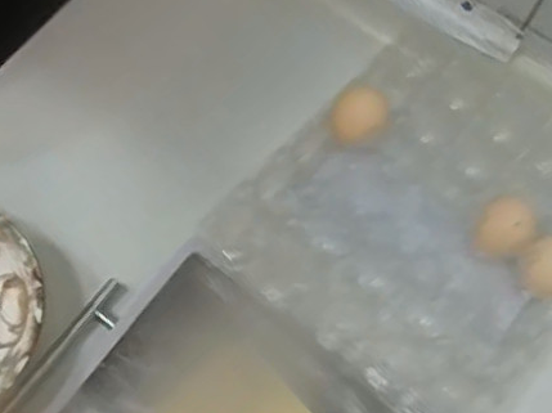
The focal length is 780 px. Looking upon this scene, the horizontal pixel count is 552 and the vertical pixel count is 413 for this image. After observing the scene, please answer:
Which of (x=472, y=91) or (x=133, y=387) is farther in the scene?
(x=472, y=91)

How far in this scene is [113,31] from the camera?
689mm

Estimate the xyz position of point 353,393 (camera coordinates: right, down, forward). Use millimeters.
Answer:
(55, 133, 554)

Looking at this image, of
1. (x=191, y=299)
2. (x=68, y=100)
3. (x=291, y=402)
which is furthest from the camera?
(x=68, y=100)

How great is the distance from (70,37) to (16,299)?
24.4cm

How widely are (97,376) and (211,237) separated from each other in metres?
0.13

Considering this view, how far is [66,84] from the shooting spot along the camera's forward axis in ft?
2.19

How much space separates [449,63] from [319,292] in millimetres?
244

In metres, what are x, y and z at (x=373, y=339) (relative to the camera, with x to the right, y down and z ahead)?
(0.068, 0.093, 0.550)

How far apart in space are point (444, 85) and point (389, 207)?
12.8 centimetres

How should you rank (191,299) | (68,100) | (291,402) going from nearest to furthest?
1. (291,402)
2. (191,299)
3. (68,100)

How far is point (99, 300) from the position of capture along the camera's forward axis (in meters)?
0.58

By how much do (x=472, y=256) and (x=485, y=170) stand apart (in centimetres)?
8.5

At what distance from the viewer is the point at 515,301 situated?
1.982ft

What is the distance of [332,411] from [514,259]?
177mm

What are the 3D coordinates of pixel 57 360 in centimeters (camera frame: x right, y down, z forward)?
(-16.0, 11.3, 55.8)

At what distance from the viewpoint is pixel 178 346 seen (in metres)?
0.56

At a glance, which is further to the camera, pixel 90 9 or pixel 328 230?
pixel 90 9

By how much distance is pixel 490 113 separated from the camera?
666mm

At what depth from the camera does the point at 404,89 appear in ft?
2.18

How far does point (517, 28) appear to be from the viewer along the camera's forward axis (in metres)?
0.66

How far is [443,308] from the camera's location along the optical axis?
58.4 cm
